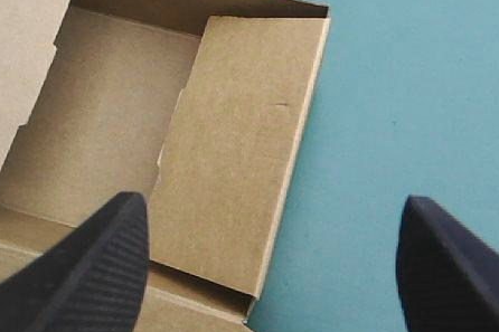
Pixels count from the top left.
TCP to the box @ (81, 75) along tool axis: 356 millimeters
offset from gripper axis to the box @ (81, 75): 166 millimeters left, then 89 millimeters down
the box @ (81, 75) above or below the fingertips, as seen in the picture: above
